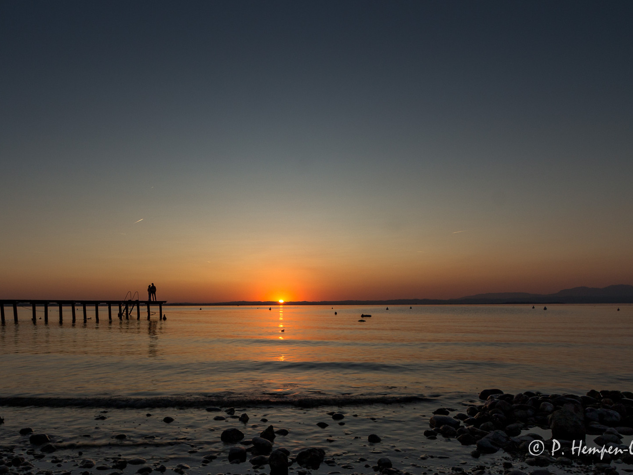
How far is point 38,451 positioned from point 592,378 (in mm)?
23451

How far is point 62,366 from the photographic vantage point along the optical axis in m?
23.6

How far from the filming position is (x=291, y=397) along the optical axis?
16.5 metres

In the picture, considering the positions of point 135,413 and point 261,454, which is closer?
point 261,454

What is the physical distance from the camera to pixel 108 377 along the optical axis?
66.7 ft

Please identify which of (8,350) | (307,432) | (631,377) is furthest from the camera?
(8,350)

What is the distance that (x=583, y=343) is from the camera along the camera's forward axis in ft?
132

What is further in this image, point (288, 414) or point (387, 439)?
point (288, 414)

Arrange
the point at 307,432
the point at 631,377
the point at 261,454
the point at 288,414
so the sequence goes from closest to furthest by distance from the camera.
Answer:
1. the point at 261,454
2. the point at 307,432
3. the point at 288,414
4. the point at 631,377

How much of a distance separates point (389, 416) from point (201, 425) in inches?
222

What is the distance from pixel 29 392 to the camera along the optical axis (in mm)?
16576

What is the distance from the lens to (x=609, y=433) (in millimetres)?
12011

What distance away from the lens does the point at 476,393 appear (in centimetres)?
1794

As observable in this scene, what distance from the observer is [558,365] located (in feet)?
88.7

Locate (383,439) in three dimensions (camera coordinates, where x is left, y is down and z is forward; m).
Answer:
(-1.65, 5.06, 11.42)

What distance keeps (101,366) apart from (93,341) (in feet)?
58.6

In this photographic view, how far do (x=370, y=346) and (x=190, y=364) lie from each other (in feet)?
57.4

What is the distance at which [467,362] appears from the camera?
90.6 feet

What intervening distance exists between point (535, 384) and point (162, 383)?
54.3 feet

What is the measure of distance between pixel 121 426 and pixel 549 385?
18.0 meters

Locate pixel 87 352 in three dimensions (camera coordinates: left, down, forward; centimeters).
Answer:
(1627, 818, 3083)

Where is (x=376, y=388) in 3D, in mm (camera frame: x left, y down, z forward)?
(-2448, 6261, 18893)
